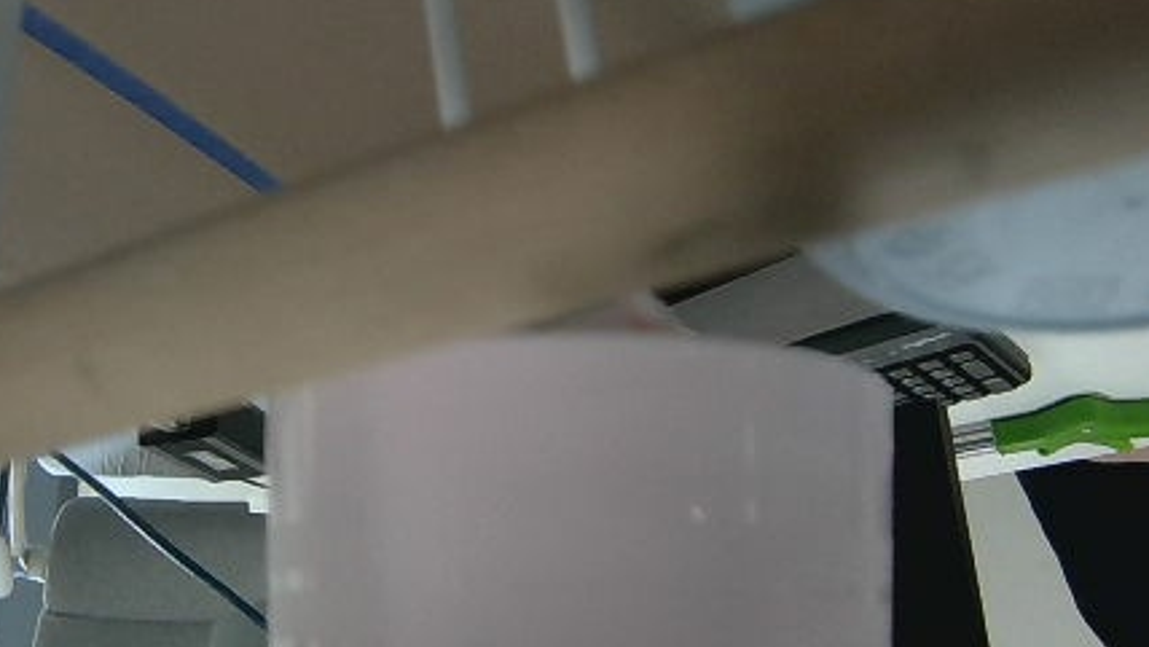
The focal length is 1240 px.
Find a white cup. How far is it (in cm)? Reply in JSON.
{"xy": [581, 567], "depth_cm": 9.2}
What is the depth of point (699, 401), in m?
0.10
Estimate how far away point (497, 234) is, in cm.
7.1
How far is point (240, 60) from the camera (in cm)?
33.8
